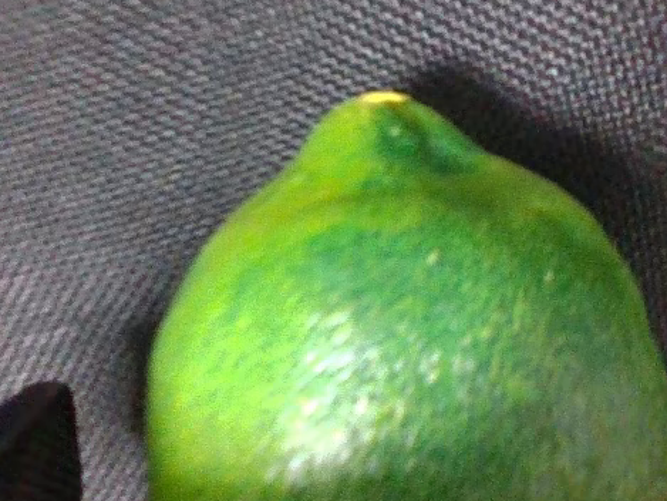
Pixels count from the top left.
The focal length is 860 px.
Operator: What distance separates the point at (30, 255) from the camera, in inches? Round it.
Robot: About 5 in.
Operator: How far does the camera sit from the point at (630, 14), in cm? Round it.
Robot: Roughly 12 cm.
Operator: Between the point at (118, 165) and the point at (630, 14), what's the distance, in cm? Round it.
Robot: Roughly 8 cm in a straight line.
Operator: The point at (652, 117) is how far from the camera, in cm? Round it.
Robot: Depth: 12 cm.
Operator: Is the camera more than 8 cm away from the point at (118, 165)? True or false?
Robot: True.
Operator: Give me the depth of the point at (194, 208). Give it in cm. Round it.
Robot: 13 cm.
